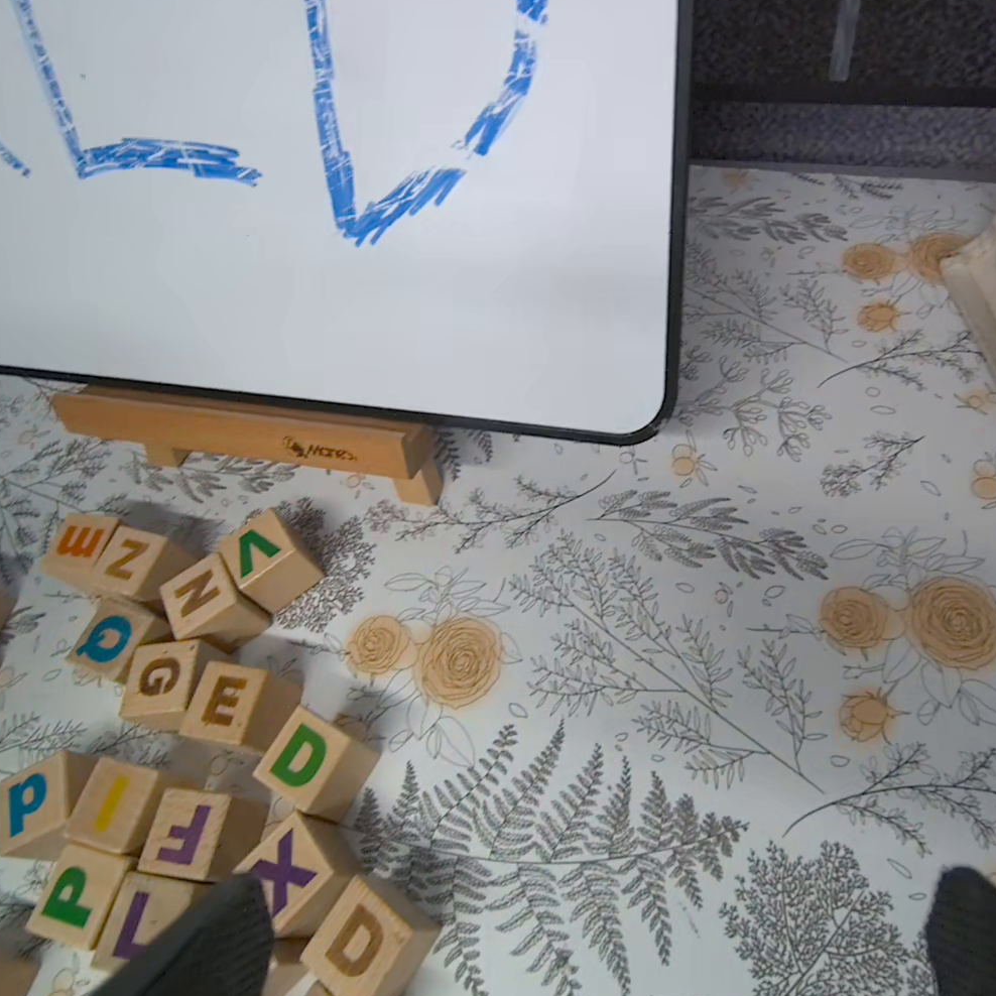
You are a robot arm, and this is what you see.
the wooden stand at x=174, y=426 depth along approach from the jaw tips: 24 cm
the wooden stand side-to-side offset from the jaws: left: 20 cm
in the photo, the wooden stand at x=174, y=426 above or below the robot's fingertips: above
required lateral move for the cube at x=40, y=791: left
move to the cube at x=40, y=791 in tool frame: left: 22 cm, then down: 13 cm, then forward: 13 cm
